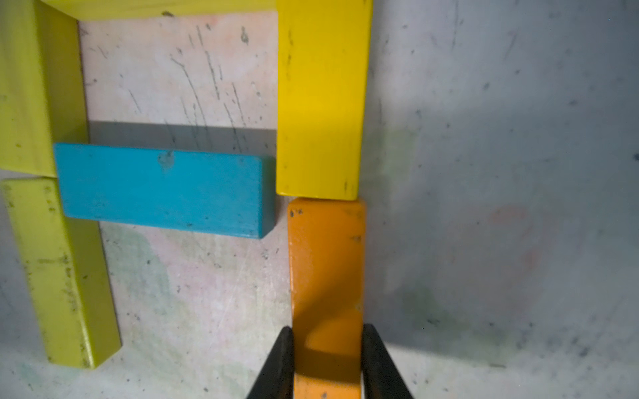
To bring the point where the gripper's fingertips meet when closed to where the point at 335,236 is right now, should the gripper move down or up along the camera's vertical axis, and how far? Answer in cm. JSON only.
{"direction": "up", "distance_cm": 4.1}

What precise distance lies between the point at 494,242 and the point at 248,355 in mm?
125

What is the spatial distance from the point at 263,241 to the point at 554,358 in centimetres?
13.2

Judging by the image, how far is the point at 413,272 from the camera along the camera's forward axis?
0.096m

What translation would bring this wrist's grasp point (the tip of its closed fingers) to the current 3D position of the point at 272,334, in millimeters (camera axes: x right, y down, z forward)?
(-25, 9, 16)

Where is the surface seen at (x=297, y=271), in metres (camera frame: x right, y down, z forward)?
(-0.009, 0.022, 0.081)

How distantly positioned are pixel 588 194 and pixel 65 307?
0.228m

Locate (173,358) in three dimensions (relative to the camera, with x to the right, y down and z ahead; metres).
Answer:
(-0.082, 0.079, 0.124)

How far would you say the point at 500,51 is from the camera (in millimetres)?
77

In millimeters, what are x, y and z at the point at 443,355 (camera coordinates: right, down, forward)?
(54, 62, 100)

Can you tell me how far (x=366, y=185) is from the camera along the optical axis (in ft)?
0.302

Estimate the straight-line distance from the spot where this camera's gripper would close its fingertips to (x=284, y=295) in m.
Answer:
0.025

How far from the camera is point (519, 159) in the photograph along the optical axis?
0.270ft

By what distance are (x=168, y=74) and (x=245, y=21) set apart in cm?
3.9

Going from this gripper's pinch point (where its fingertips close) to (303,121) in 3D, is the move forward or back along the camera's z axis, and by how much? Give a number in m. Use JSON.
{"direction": "back", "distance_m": 0.020}

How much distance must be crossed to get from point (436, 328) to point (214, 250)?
107mm

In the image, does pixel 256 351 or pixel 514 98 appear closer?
pixel 514 98

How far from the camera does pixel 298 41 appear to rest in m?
0.071

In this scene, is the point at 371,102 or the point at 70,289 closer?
the point at 371,102

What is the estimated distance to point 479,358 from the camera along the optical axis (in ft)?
0.321

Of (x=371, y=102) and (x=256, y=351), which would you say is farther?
(x=256, y=351)

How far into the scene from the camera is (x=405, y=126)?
8.6cm

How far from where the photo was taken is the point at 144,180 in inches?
3.51

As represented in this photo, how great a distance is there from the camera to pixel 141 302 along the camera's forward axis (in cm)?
12.0

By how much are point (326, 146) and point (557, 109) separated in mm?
81
